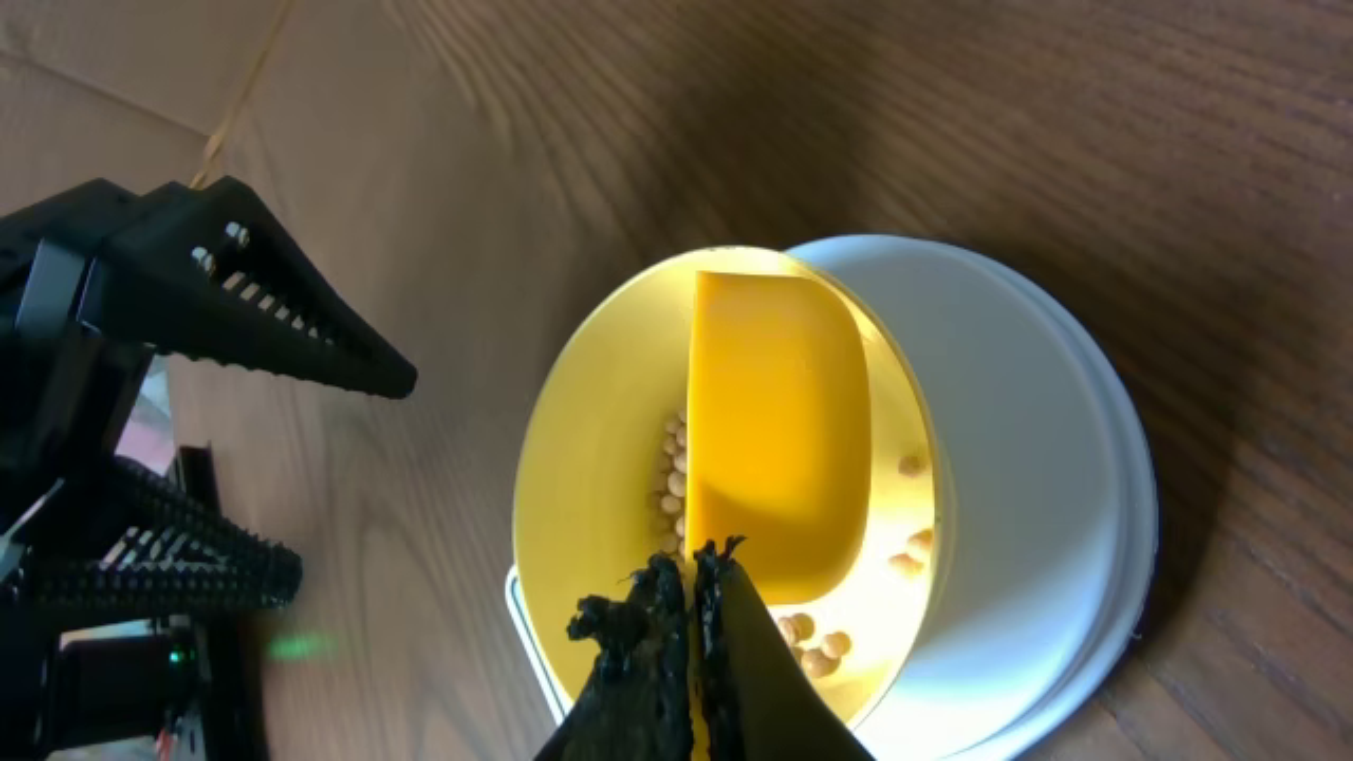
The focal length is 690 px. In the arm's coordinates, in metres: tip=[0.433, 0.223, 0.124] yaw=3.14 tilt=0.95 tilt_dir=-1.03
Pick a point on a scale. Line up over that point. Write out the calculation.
Scale: at (1049, 508)
Where the gripper would land: (874, 627)
Gap right in the picture ≈ 0.038 m
Gap up in the picture ≈ 0.024 m
Picture right, in the arm's axes = (cos(yaw), sin(yaw)) = (cos(3.14), sin(3.14)) = (-1.000, 0.002)
Picture up, in the arm's axes = (-sin(yaw), cos(yaw)) = (-0.002, -1.000)
Move = gap right × picture right + gap up × picture up = 0.038 × (-1.000, 0.002) + 0.024 × (-0.002, -1.000) = (-0.038, -0.024) m
New position = tip + move = (0.433, 0.223) + (-0.038, -0.024) = (0.395, 0.199) m
Length of the move = √((-0.038)² + (-0.024)²) = 0.045 m
Lined up already (within 0.02 m)? 0.045 ≥ 0.02, so no
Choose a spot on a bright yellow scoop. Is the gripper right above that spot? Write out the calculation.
Bright yellow scoop: at (776, 434)
Where the gripper would land: (874, 627)
Gap right in the picture ≈ 0.008 m (measured parallel to the ground, though from here the point appears left of the landing spot)
Gap up in the picture ≈ 0.030 m
Picture right, in the arm's axes = (cos(yaw), sin(yaw)) = (cos(3.14), sin(3.14)) = (-1.000, 0.002)
Picture up, in the arm's axes = (-sin(yaw), cos(yaw)) = (-0.002, -1.000)
Move = gap right × picture right + gap up × picture up = 0.008 × (-1.000, 0.002) + 0.030 × (-0.002, -1.000) = (-0.008, -0.030) m
New position = tip + move = (0.433, 0.223) + (-0.008, -0.030) = (0.425, 0.193) m
Length of the move = √((-0.008)² + (-0.030)²) = 0.031 m
Lined up (within 0.02 m)? 0.031 ≥ 0.02, so no
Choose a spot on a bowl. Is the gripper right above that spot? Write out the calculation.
Bowl: at (584, 516)
Where the gripper would land: (874, 627)
Gap right in the picture ≈ -0.079 m
Gap up in the picture ≈ 0.029 m
Picture right, in the arm's axes = (cos(yaw), sin(yaw)) = (cos(3.14), sin(3.14)) = (-1.000, 0.002)
Picture up, in the arm's axes = (-sin(yaw), cos(yaw)) = (-0.002, -1.000)
Move = gap right × picture right + gap up × picture up = -0.079 × (-1.000, 0.002) + 0.029 × (-0.002, -1.000) = (0.079, -0.029) m
New position = tip + move = (0.433, 0.223) + (0.079, -0.029) = (0.512, 0.194) m
Length of the move = √(0.079² + (-0.029)²) = 0.084 m
Lined up (within 0.02 m)? 0.084 ≥ 0.02, so no
